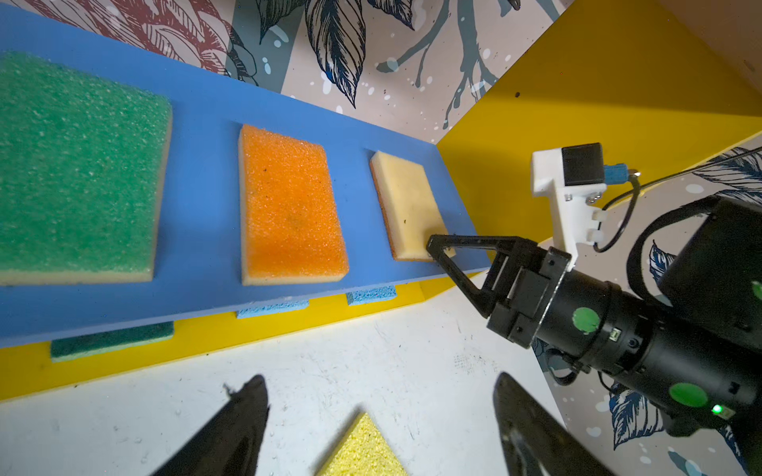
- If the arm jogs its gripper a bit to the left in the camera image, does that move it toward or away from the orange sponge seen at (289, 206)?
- Toward
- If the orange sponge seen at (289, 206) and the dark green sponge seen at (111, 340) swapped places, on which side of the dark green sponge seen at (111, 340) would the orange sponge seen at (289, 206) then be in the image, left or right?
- Left
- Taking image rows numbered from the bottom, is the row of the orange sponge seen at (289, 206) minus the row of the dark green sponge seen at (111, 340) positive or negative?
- Positive
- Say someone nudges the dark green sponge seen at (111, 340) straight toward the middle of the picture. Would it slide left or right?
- Right
